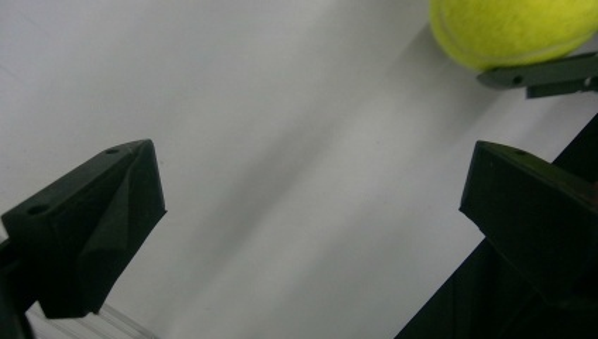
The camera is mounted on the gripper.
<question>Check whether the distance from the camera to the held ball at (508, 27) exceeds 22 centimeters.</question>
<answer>no</answer>
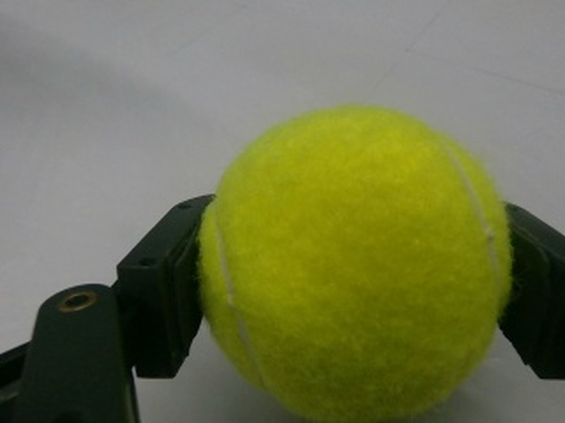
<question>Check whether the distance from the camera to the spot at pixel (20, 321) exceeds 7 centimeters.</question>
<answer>yes</answer>
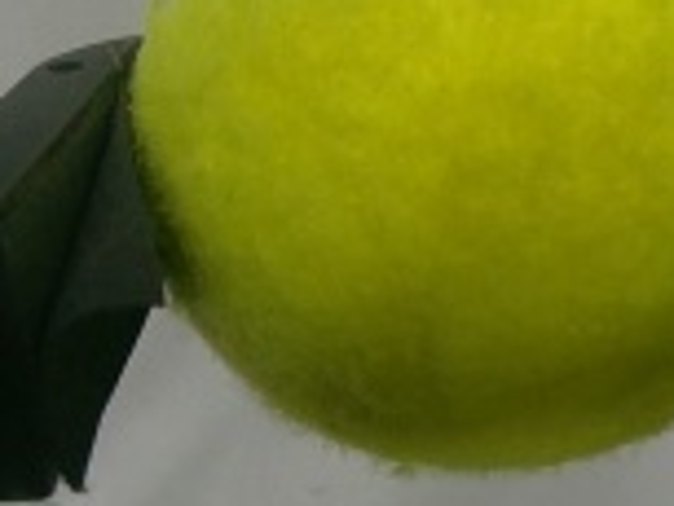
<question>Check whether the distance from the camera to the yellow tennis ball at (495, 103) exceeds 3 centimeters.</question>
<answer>yes</answer>
